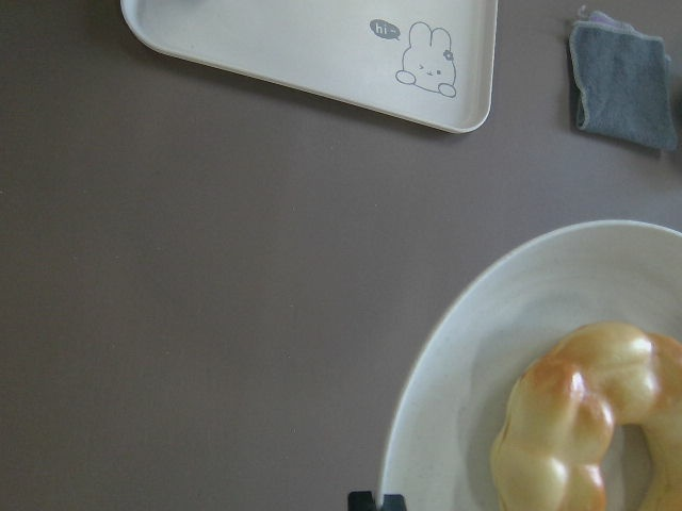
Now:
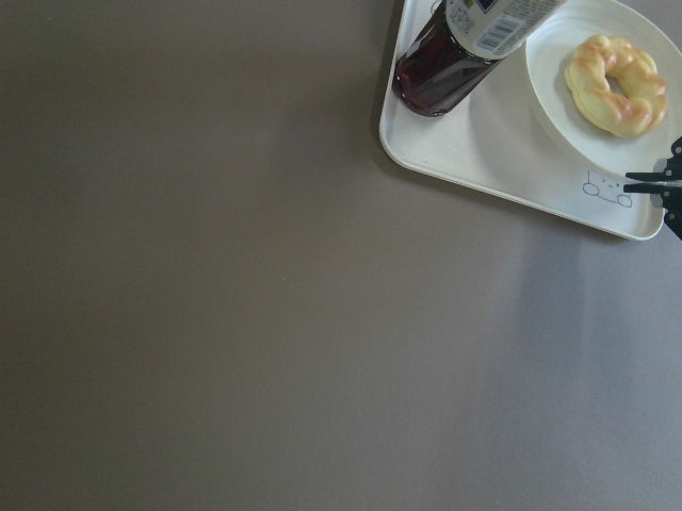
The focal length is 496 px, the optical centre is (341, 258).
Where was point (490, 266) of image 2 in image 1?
[282, 168]
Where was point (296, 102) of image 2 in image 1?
out of view
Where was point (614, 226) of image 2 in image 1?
[434, 117]
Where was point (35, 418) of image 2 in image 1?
out of view
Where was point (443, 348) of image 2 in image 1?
[223, 264]
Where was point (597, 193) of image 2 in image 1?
[413, 81]
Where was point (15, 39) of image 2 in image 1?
out of view
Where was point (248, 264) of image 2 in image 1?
out of view
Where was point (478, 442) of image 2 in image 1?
[270, 365]
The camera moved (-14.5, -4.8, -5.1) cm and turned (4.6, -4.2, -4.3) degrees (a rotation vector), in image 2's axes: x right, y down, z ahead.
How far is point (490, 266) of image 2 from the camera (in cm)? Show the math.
In image 1: (282, 168)
Lens distortion: small
With the camera's turn undone = (282, 168) rotated by (-4.6, 4.2, 4.3) degrees = (324, 206)
Disparity in x = 324 - 490 = -166 px
Pixels from centre = 324 - 341 = -17 px
Depth = (focal length * move right - pixels from centre * move ahead) / disparity = (496 * (-14.5) - (-17) * (-5.1)) / (-166) = (-7192 - 86.7) / (-166) = -7278.7 / (-166) = 43.8 cm
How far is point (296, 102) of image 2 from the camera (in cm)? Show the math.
In image 1: out of view, so can't triangulate
Depth ~ 41.5 cm
